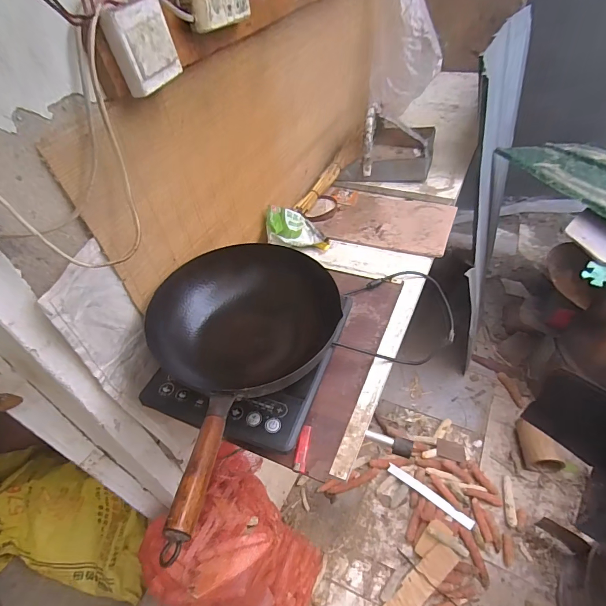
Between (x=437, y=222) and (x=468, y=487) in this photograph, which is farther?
(x=468, y=487)

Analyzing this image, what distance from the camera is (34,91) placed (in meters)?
0.446

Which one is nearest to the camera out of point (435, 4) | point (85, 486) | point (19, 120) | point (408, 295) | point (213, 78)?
point (19, 120)

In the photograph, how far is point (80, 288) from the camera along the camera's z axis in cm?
52.2

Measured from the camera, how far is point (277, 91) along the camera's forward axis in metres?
0.882

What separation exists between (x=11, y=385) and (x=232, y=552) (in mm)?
631

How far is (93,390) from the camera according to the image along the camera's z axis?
1.911ft

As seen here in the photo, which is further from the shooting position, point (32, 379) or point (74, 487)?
point (74, 487)

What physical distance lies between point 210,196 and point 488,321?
1.546 metres

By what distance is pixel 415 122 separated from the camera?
1.483 meters

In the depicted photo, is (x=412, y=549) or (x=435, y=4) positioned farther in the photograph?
(x=435, y=4)

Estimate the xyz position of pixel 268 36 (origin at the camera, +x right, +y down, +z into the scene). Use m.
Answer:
(-0.070, -0.518, 0.792)

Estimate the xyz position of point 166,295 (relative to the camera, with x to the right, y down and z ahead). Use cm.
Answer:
(-24.2, -0.9, 65.7)

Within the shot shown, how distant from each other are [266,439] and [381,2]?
1267mm

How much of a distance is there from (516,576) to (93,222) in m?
1.454

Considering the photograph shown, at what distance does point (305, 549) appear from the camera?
40.46 inches

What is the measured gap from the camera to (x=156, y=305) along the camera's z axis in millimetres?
635

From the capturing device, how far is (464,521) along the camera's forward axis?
3.861 ft

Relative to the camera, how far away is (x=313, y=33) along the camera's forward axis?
94.8cm

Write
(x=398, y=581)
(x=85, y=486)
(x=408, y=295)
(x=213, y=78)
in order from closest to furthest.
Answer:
(x=213, y=78) < (x=408, y=295) < (x=398, y=581) < (x=85, y=486)

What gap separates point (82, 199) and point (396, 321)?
22.94 inches

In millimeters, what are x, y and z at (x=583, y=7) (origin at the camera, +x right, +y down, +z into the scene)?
(1454, -1514, 2124)

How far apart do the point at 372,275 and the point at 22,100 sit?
663 mm
